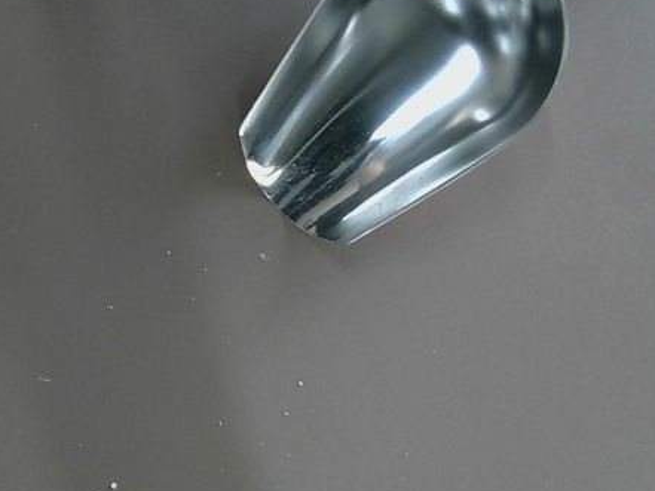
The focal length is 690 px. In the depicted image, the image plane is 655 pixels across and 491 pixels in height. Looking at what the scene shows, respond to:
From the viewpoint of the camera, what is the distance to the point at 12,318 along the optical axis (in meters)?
0.322

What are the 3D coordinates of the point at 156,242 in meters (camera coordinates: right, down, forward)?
(-0.079, -0.001, 0.319)

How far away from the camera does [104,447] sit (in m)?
0.325

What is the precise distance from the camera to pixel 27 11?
312 mm

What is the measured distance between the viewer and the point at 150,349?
12.67 inches

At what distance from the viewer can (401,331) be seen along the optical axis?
1.050 ft

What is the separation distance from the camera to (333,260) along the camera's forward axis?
0.318 meters

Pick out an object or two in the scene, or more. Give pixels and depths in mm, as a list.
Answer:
- metal scoop [413,71]: 288 mm

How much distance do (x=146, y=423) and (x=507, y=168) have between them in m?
0.206

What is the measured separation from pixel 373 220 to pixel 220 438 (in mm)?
126

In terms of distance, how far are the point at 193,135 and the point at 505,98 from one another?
0.139 meters

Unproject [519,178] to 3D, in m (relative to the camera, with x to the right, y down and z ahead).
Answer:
(0.088, -0.031, 0.315)

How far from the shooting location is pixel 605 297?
0.318 m

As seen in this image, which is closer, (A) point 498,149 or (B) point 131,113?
(A) point 498,149

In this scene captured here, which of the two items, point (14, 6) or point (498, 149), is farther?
point (14, 6)

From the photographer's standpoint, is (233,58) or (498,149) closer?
(498,149)

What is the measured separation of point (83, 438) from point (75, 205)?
110 mm

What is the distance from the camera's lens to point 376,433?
323 mm
